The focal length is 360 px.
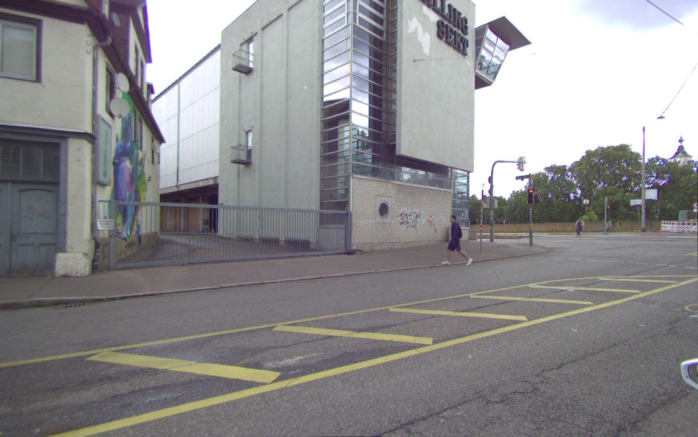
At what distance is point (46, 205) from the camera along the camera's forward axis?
938 centimetres

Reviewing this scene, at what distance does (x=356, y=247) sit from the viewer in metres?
16.9

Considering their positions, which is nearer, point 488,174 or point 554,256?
point 554,256

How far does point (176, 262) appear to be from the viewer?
39.1 feet

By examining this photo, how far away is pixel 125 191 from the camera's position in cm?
1463

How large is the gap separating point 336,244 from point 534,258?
29.1ft

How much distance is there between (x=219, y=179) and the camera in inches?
1077

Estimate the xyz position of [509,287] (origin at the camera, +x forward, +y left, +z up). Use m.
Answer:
(7.77, -3.43, -1.39)

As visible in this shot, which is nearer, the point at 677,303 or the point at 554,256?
the point at 677,303

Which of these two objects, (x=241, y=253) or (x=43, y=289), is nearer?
(x=43, y=289)

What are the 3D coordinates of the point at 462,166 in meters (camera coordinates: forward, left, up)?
(23.30, -7.23, 3.38)

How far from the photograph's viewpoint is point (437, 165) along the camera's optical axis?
23.2 meters

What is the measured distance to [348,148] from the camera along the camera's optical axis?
1752 cm

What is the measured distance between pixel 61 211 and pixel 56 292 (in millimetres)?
2989

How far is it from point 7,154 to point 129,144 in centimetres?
431

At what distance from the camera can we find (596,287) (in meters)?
7.73

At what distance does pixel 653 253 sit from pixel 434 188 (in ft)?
37.8

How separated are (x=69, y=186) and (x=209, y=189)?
29.3 meters

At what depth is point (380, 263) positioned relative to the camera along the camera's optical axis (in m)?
12.7

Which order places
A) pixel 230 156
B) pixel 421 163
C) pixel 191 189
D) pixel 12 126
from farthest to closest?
1. pixel 191 189
2. pixel 230 156
3. pixel 421 163
4. pixel 12 126

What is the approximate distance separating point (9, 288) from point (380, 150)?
16.5m

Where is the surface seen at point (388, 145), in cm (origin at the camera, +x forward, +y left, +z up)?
(1977, -206, 403)

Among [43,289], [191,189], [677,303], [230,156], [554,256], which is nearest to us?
[677,303]
